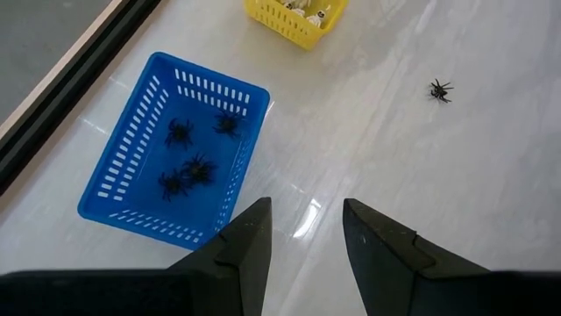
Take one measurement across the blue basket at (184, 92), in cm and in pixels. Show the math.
Actual span ≈ 15.3 cm
Edges: (145, 235), (205, 68)
Span in the image = √((205 - 145)² + (235 - 68)²) = 177 px
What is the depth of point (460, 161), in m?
0.351
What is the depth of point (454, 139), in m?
0.357
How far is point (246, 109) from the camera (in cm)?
29.2
